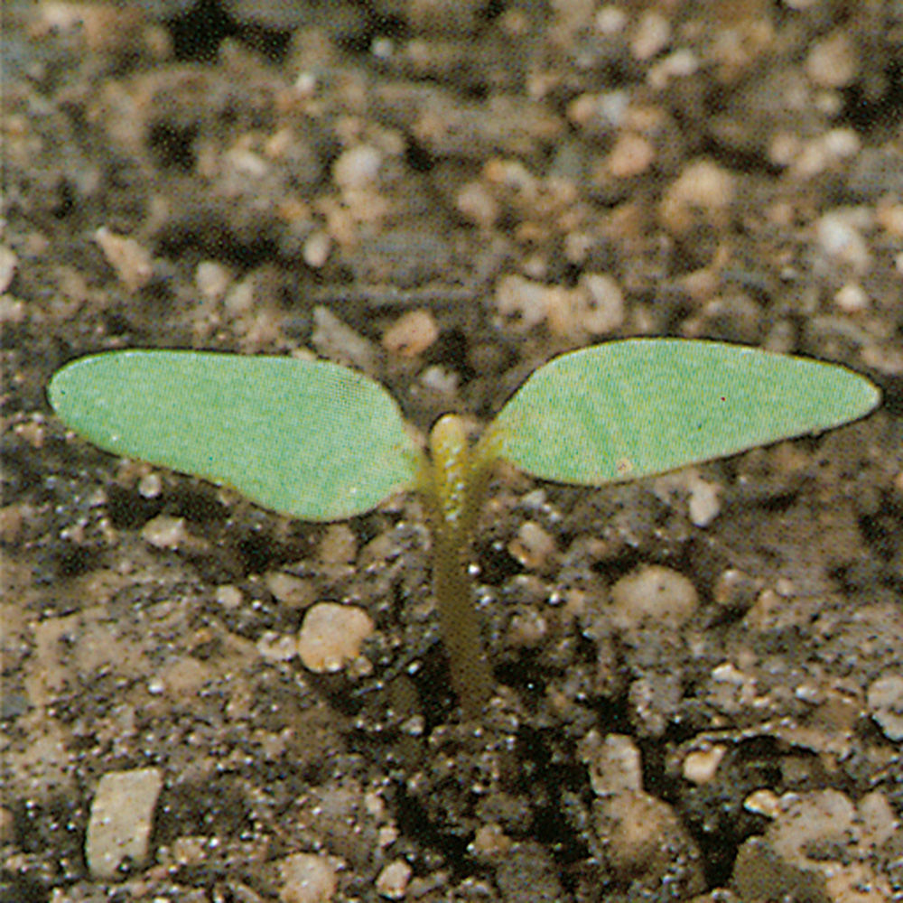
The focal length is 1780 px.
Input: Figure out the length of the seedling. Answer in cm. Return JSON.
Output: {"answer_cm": 2.0}
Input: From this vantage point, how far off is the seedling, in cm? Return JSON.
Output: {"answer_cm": 4.4}
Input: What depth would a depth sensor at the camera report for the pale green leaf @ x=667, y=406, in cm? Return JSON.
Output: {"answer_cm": 4.4}
